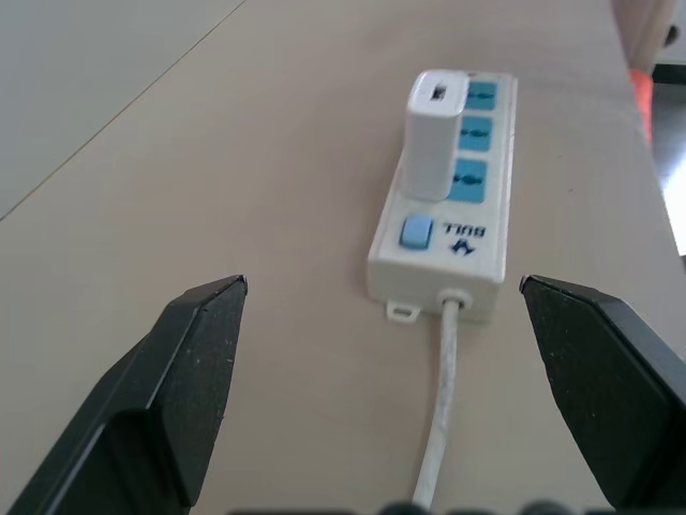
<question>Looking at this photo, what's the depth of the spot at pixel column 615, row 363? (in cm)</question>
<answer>I'd say 6.8cm.</answer>
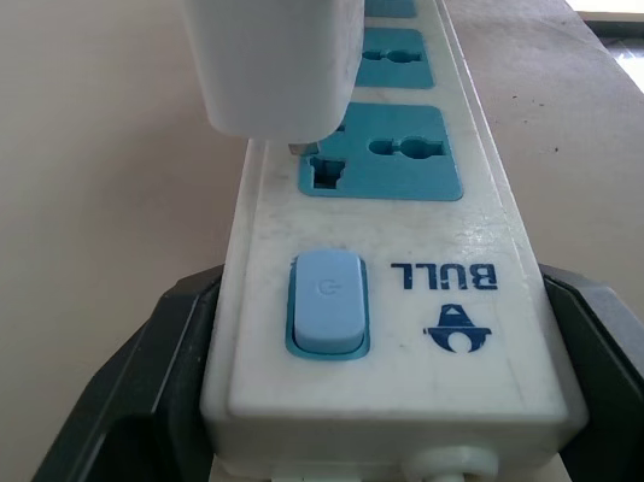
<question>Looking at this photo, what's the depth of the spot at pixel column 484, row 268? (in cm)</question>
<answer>I'd say 8.3cm.</answer>
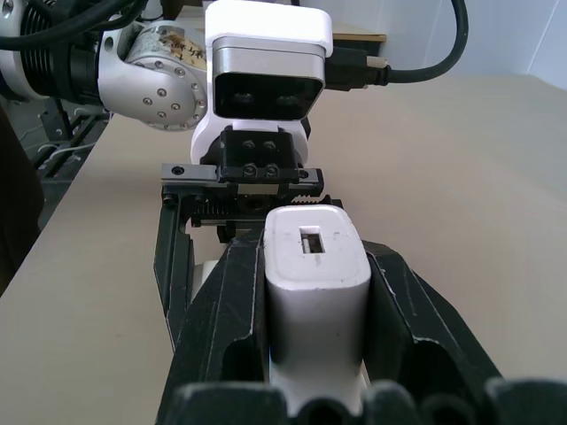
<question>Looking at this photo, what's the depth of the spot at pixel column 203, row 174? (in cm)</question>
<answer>I'd say 15.9cm.</answer>
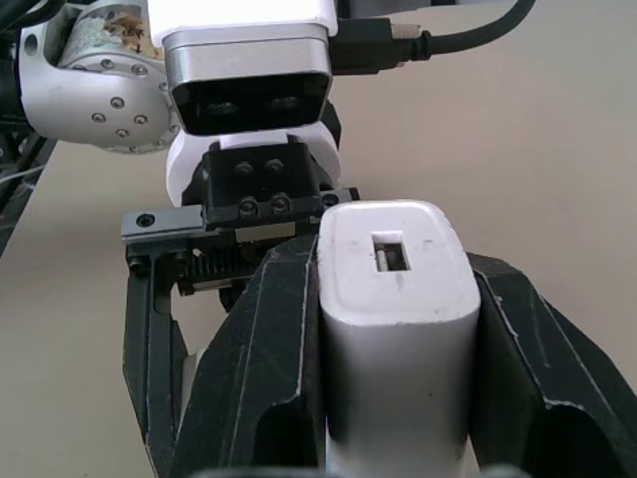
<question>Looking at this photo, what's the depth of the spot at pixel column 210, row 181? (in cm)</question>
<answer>I'd say 16.8cm.</answer>
